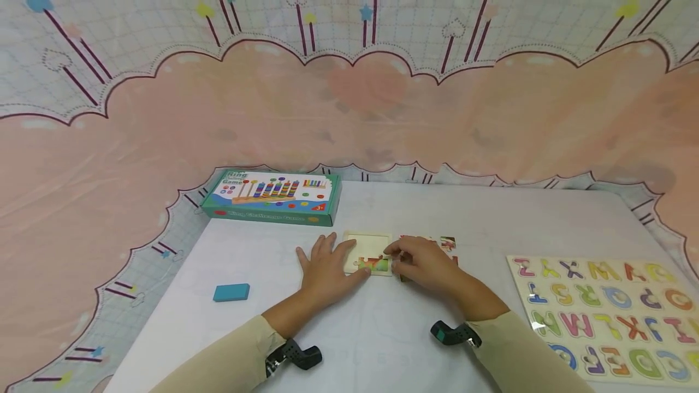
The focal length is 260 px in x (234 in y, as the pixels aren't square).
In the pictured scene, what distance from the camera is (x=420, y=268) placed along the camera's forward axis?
1.467 ft

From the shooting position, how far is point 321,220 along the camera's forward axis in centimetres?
59.8

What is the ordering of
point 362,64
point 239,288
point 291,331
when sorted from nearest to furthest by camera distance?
point 291,331
point 362,64
point 239,288

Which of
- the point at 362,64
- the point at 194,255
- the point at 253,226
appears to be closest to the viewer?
the point at 362,64

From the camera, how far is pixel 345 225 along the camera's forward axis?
2.011 feet

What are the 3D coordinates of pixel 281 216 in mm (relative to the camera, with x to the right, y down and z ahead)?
(-172, 50, 598)

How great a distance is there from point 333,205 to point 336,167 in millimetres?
125

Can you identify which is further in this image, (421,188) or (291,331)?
(421,188)

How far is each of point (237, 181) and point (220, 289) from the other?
292 millimetres

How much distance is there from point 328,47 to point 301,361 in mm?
546

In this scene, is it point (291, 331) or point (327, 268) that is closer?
point (291, 331)

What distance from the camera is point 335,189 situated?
0.638m

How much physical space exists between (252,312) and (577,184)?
801mm

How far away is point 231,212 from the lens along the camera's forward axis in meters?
0.607

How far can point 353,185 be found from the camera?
2.308 feet

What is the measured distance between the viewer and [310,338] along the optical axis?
450 millimetres

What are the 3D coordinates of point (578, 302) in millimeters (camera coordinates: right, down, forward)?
(395, 207, 464)

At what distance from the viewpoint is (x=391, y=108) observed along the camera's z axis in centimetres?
51.3

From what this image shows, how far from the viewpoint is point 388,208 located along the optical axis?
0.641 meters

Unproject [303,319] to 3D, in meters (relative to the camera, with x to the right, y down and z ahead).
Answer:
(-0.085, 0.217, 0.418)

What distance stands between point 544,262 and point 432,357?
1.000 ft

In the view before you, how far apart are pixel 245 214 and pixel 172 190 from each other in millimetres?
159

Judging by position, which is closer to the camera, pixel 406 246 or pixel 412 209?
pixel 406 246
